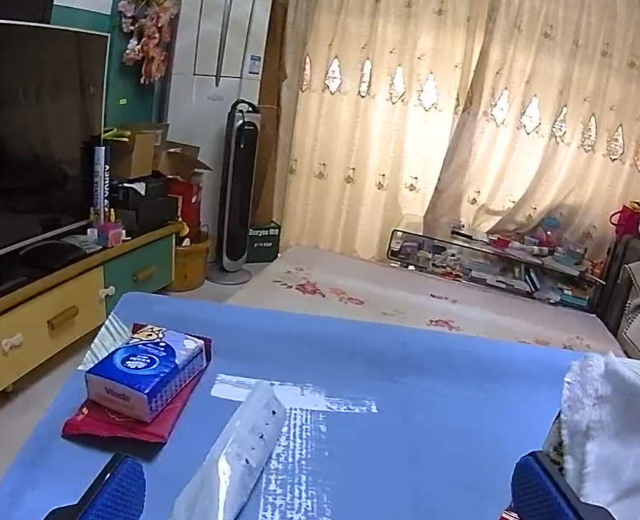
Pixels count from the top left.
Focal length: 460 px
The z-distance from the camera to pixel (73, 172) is 67.4 inches.
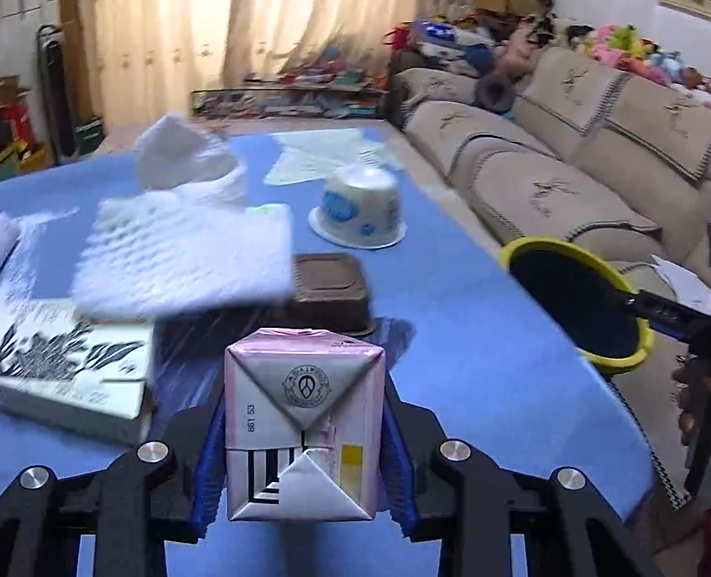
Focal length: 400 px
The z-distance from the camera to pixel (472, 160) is 61.9 inches.
